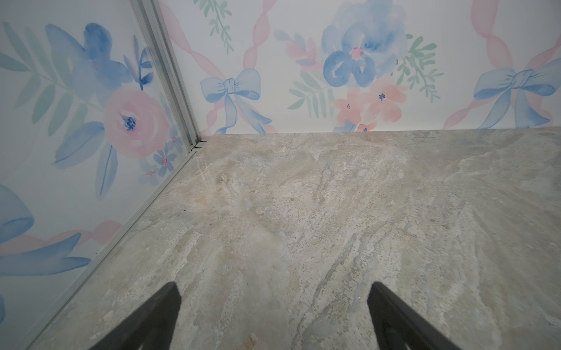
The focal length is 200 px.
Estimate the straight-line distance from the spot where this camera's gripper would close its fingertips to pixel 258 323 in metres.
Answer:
0.10

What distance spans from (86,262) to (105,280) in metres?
0.11

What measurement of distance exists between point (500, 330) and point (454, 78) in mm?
413

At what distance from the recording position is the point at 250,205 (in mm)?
287

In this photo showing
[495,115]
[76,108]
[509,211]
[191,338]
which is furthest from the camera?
[495,115]

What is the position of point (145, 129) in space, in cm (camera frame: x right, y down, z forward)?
(-26.1, -9.4, 39.4)

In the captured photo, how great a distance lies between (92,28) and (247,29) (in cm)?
24.6

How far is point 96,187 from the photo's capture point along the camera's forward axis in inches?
11.91

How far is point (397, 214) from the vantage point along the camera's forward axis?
0.820ft

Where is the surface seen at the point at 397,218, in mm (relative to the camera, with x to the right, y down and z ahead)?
(150, 46, 244)

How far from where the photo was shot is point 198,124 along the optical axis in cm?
51.5

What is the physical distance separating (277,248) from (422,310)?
0.14 m

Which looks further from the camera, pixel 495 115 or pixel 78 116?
pixel 495 115

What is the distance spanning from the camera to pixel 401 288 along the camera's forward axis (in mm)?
183

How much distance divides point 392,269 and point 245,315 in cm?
14.9

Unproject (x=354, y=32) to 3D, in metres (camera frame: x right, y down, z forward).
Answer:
(0.146, -0.256, 0.369)

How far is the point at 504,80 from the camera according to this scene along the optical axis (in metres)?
0.38

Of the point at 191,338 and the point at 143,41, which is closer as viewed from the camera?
the point at 191,338

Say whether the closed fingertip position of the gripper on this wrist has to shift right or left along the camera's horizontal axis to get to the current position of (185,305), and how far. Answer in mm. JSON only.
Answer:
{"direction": "left", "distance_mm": 86}

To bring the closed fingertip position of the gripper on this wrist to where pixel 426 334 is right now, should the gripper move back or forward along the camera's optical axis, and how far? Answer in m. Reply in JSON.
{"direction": "back", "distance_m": 0.032}

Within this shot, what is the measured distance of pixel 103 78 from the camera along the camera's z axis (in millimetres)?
312

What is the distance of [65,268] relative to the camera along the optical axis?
0.856ft

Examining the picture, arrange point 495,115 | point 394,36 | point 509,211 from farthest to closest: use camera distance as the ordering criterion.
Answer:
point 495,115
point 394,36
point 509,211

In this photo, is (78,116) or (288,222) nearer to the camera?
(288,222)

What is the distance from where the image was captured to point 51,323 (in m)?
0.19

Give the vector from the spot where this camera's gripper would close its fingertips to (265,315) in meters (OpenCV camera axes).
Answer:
(-0.009, 0.064, 0.082)

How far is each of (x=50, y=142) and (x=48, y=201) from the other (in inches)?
2.73
